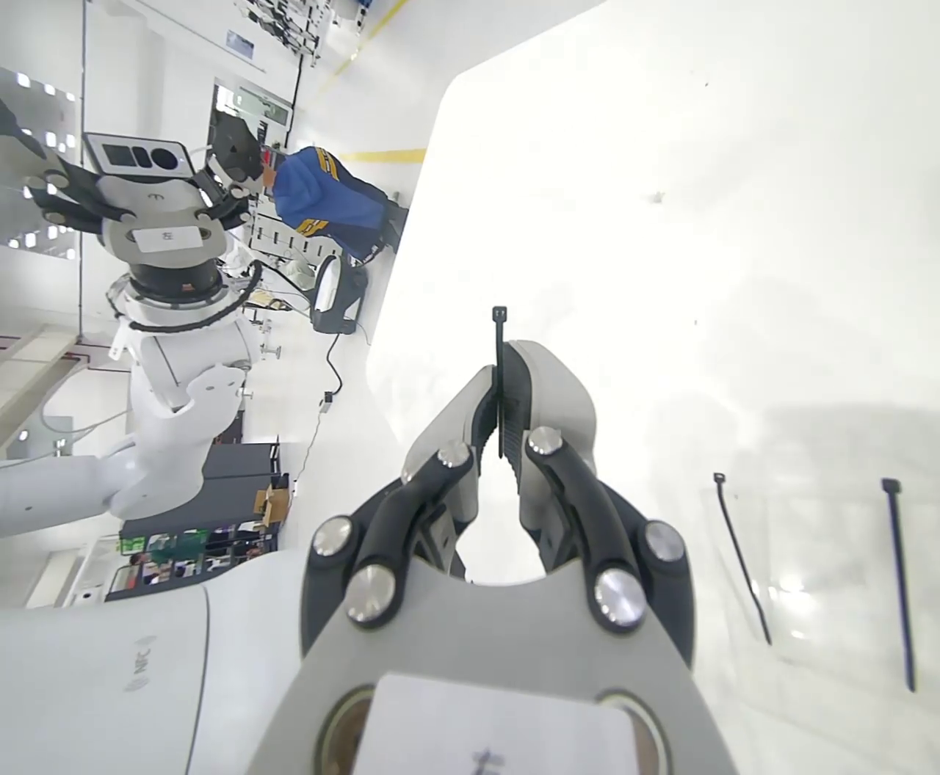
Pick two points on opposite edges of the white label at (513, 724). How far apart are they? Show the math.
True size ≈ 3.4 cm
Opposite edges: (367, 724), (631, 724)
Size in pixels = 631 - 367 = 264 px
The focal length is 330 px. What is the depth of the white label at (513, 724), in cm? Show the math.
Depth = focal length × true size / size in pixels = 330 × 3.4 / 264 = 4.2 cm
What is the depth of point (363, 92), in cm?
373.8
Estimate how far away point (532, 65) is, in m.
0.39
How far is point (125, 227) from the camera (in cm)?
24.5
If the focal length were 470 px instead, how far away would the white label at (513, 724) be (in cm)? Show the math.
Depth = focal length × true size / size in pixels = 470 × 3.4 / 264 = 6.1 cm
